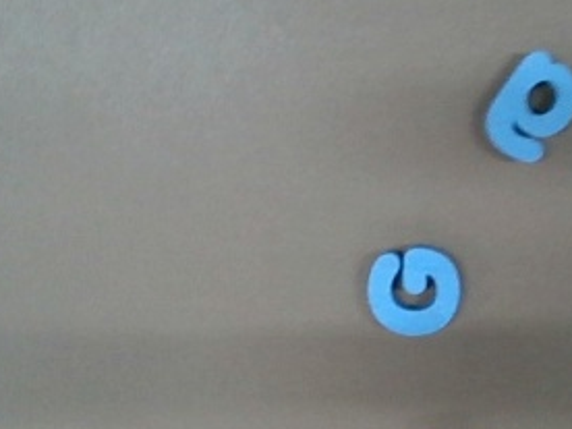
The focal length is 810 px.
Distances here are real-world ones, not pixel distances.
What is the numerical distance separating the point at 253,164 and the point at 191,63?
1.56 inches

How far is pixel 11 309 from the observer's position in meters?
0.30

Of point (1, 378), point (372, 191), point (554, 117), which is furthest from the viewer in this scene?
point (1, 378)

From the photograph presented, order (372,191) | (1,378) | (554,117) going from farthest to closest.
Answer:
1. (1,378)
2. (372,191)
3. (554,117)

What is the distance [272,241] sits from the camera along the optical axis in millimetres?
286

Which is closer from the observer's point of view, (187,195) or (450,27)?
(450,27)

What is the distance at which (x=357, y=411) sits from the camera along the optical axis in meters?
0.29

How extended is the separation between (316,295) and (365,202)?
3.8cm

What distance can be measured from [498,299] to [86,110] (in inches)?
6.20

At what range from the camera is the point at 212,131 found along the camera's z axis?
0.28 m

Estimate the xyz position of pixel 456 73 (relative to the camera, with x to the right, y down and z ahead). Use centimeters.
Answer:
(5.7, -4.7, 26.6)

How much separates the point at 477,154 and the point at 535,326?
0.07m

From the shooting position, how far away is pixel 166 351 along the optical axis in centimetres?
29.9

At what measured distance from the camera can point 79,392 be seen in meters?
0.31

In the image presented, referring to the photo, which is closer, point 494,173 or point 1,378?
point 494,173

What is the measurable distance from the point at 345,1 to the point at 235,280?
0.10m

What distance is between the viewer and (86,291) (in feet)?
0.98

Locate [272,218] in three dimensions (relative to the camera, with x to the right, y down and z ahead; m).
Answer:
(-0.004, 0.002, 0.284)

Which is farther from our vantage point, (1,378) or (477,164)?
(1,378)

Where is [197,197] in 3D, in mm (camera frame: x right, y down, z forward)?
(-30, -6, 287)

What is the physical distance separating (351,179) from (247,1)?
0.07m

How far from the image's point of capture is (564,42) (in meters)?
0.26

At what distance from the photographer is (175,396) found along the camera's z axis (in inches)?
11.88
